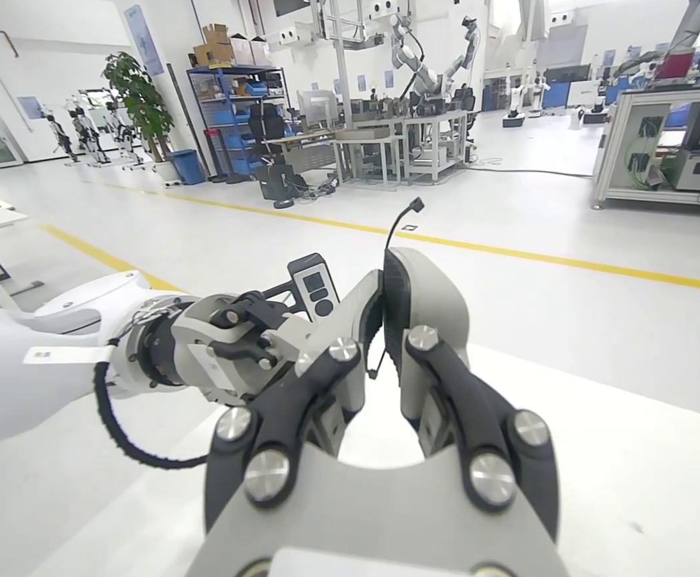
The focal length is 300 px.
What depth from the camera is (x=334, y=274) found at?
2161mm

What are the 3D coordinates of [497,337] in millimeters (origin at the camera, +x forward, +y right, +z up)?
(1410, 739, -242)

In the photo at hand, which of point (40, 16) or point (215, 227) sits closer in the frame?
point (215, 227)

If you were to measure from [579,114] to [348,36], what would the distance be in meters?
4.09

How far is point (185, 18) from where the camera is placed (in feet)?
13.61

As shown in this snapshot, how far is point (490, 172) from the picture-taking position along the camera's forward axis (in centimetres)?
375.0

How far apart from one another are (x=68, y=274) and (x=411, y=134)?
3.77 metres

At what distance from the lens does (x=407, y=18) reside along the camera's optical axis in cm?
306.9

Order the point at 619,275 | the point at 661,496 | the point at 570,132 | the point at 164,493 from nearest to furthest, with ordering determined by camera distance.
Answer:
the point at 661,496 < the point at 164,493 < the point at 619,275 < the point at 570,132

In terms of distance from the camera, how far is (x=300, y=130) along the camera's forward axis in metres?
4.09

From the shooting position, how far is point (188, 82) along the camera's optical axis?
440.6 cm

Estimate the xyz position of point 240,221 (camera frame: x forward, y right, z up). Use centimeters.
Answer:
(339.1, -118.8, 76.0)

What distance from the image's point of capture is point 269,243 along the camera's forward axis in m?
2.80

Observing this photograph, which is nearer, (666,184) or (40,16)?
(666,184)

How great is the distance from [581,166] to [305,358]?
4667mm

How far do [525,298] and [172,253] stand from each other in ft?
9.66

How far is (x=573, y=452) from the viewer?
1.154ft

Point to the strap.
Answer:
(390, 235)
